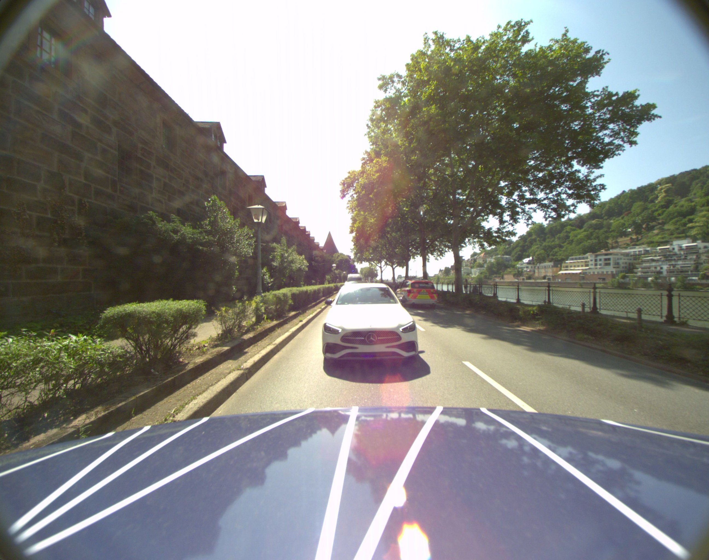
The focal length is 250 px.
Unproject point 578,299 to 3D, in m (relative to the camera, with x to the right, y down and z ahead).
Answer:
(10.25, 0.78, 11.45)

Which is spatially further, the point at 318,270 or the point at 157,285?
the point at 318,270

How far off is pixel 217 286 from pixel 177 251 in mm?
2453

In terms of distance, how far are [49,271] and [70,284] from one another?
0.57m

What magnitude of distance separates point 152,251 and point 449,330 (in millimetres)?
10250

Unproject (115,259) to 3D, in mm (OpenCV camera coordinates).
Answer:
(-7420, -703, 7675)

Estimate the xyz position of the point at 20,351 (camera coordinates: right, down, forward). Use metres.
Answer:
(-6.39, 1.31, 4.74)

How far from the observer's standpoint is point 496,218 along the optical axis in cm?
2403

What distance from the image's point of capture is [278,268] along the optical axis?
19.5 metres

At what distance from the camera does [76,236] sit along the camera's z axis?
6.87m

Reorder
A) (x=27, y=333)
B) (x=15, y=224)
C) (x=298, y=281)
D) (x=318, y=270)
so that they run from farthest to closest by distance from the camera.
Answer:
(x=318, y=270)
(x=298, y=281)
(x=15, y=224)
(x=27, y=333)

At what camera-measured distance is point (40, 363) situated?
2174 millimetres

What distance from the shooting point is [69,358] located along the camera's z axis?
244 centimetres

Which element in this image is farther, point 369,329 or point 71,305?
point 71,305

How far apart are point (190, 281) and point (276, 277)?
11940 mm

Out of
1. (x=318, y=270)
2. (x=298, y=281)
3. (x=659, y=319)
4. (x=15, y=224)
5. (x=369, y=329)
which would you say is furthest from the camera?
(x=318, y=270)

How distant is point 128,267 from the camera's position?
811cm

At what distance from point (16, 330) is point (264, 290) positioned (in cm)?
1182

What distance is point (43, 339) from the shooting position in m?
5.12

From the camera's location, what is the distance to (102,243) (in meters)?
7.15

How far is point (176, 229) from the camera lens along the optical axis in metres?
8.80

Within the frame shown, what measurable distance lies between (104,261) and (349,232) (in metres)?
35.8

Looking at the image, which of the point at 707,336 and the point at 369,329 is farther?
the point at 707,336
